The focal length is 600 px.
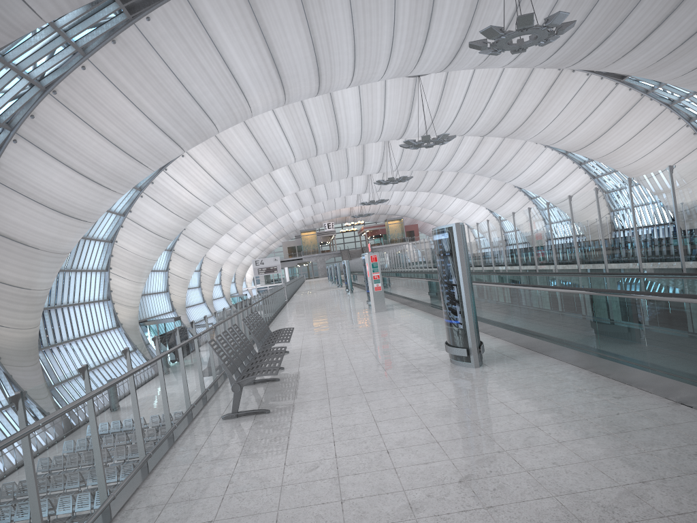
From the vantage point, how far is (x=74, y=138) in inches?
1049

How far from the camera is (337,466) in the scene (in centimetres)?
465

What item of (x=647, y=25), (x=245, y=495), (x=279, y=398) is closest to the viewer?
(x=245, y=495)

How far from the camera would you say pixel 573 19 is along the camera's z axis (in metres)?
29.6

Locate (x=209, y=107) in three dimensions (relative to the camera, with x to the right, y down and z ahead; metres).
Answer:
(-6.79, -7.53, 29.61)

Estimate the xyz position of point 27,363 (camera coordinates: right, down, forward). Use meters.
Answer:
(-16.26, 5.19, 30.59)

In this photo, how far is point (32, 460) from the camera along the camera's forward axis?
3.32 meters

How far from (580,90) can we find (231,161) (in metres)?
26.7

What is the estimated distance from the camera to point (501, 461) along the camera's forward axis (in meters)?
4.27

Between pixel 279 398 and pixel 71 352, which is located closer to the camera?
pixel 279 398

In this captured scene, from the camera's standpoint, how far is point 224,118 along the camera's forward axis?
31483mm

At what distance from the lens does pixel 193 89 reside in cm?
2779

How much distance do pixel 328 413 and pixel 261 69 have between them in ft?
81.6

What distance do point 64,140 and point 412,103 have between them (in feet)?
87.2

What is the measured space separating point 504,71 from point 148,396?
42.6 meters

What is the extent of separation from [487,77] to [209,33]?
24631mm

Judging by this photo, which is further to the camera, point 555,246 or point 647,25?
point 647,25

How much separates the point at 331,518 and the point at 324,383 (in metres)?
4.41

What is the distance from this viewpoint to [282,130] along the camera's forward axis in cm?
4491

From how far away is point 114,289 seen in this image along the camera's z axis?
4667cm

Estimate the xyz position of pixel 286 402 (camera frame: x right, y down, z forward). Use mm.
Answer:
(-748, 1687, 7246)

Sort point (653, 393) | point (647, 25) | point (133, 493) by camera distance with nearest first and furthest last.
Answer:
point (133, 493) → point (653, 393) → point (647, 25)

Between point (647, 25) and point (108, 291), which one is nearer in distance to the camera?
point (647, 25)
